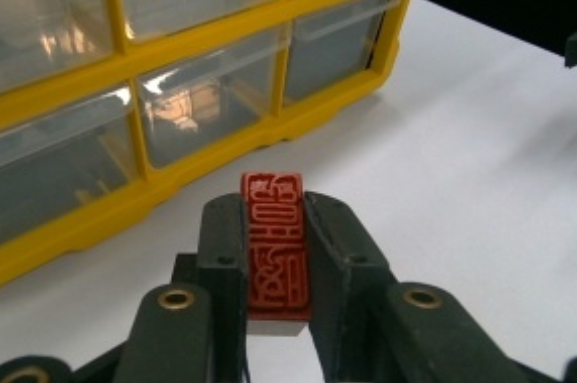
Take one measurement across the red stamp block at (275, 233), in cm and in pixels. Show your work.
Real size ≈ 3.1 cm
Opposite edges: (272, 174), (280, 319)
Apparent size = √((280 - 272)² + (319 - 174)²) = 145 px
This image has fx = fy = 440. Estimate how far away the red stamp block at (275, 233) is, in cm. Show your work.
Distance from the camera = focal length × real size / apparent size = 440 × 3.1 / 145 = 9.4 cm
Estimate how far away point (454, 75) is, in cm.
44.4
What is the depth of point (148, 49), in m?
0.236
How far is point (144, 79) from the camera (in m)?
0.243
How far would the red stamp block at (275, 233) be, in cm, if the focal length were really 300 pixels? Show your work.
Distance from the camera = focal length × real size / apparent size = 300 × 3.1 / 145 = 6.4 cm
